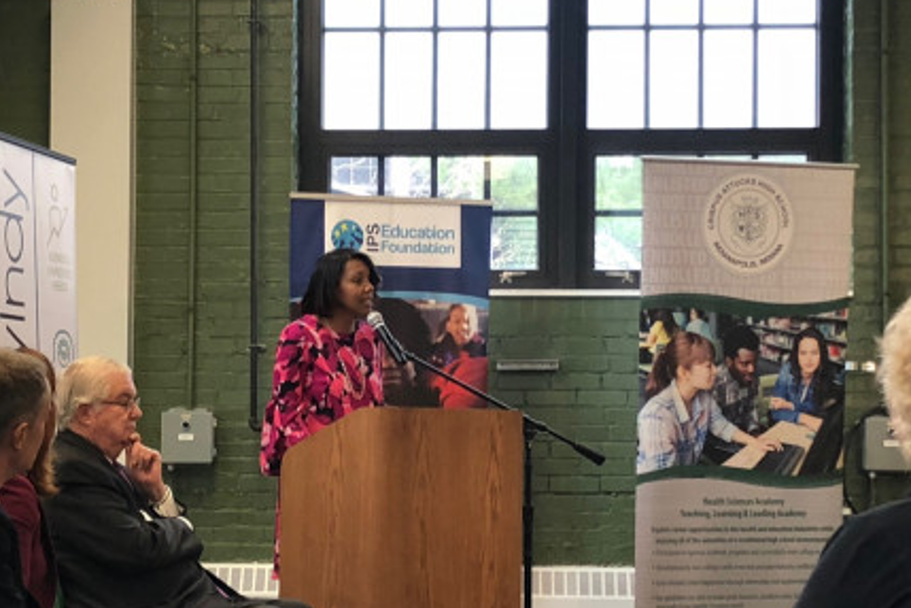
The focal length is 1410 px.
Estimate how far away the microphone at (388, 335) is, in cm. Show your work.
Edges: (369, 313), (407, 363)
Actual size across the line of sight ≈ 19.1 cm
Apparent size = sqrt((407 - 369)^2 + (363 - 313)^2) = 63 px
Depth = focal length * actual size / apparent size = 1410 * 19.1 / 63 = 427.5 cm
